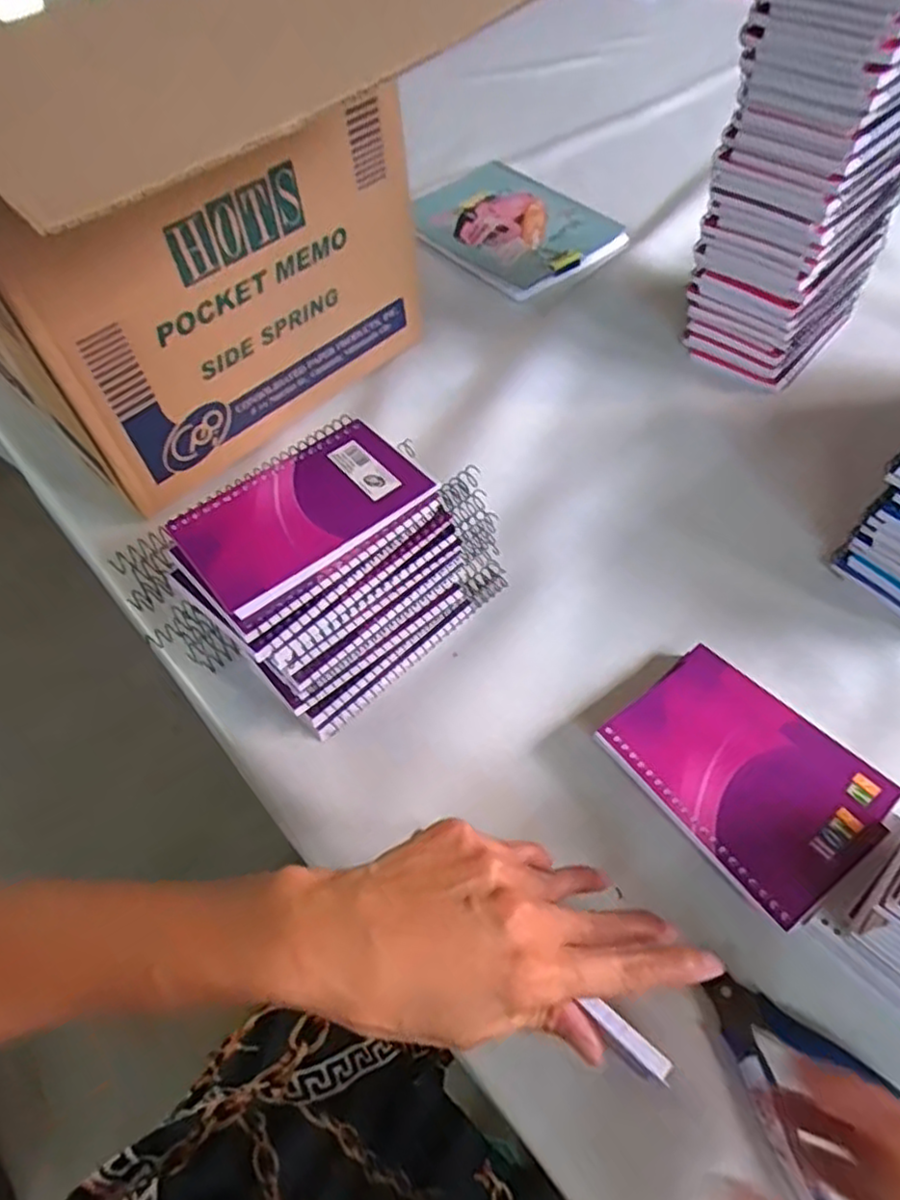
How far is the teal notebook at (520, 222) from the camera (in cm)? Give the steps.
Edges: (413, 203), (628, 241)
True size ~ 23.1 cm
Size in pixels = sqrt((628 - 413)**2 + (241 - 203)**2) = 218 px
Focal length ~ 700 px
Depth = focal length * true size / size in pixels = 700 * 23.1 / 218 = 74.2 cm
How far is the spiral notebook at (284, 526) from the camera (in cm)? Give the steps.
Edges: (201, 586), (388, 442)
True size ~ 13.1 cm
Size in pixels = sqrt((388 - 201)**2 + (586 - 442)**2) = 236 px
Depth = focal length * true size / size in pixels = 700 * 13.1 / 236 = 38.9 cm
